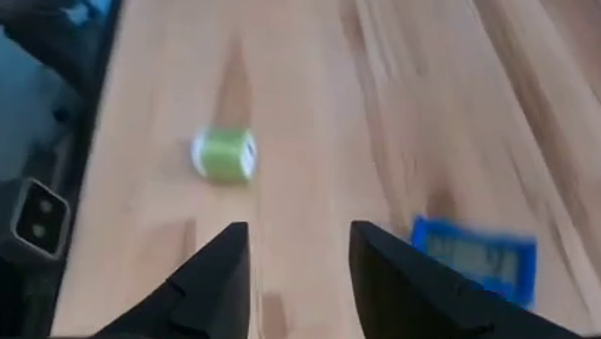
**How far back from the lens is the blue clip at [477, 258]? A rough figure will do.**
Around 253 mm.

**Need depth of point [335, 338] from the camera. A rough figure will do.**
Around 254 mm.

**What's the distance to point [17, 183] from the camera position? A rough figure will do.**
The depth is 281 mm.

**Is it point [233, 311] or point [49, 76] that's closer to the camera?**
Point [233, 311] is closest.

**Tell me if point [170, 163] is beyond 490 mm from the camera. Reply YES or NO.**
NO

**Determine the distance from point [49, 76] to the blue clip at [477, 258]. A rough figure will do.**
I'd say 1868 mm.

**Quick one: point [108, 216] nearer the lens than point [239, 66]? Reply YES or NO.**
YES

